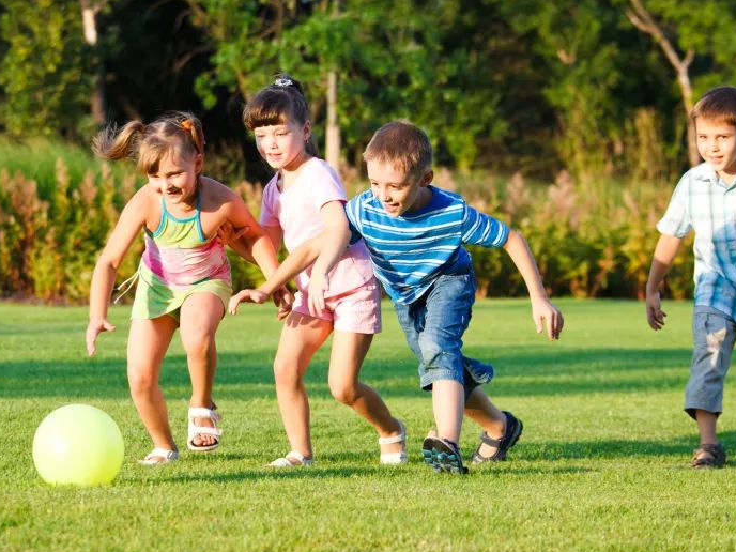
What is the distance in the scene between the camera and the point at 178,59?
43.0 metres

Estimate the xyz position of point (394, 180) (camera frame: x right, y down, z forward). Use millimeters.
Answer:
(108, -396, 6005)

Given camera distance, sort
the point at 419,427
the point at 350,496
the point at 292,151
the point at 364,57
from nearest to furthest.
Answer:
the point at 350,496
the point at 292,151
the point at 419,427
the point at 364,57

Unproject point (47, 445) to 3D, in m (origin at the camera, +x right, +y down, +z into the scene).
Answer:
(-1.20, 0.63, 5.38)

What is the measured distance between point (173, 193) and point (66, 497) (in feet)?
5.54

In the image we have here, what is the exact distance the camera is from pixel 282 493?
5275 mm

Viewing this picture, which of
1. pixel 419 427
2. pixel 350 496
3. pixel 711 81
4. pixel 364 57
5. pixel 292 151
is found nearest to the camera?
pixel 350 496

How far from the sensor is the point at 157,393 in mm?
6344

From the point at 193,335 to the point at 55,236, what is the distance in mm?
13720

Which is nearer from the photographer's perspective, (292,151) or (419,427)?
(292,151)

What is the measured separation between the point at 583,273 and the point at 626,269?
0.91 meters

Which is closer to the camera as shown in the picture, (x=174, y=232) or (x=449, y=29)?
(x=174, y=232)

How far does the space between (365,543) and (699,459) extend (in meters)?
2.81

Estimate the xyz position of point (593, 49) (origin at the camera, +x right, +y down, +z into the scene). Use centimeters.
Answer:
(679, -683, 4408)

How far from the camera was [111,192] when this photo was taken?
19.8 meters

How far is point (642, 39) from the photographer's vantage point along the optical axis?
4622 cm

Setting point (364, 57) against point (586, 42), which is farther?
point (586, 42)

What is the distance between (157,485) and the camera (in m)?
5.47

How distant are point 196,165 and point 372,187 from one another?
0.79m

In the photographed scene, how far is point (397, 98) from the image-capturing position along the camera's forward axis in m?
34.2

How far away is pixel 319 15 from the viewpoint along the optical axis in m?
31.5

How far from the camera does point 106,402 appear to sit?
8695mm

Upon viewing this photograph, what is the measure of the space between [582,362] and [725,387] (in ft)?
5.87
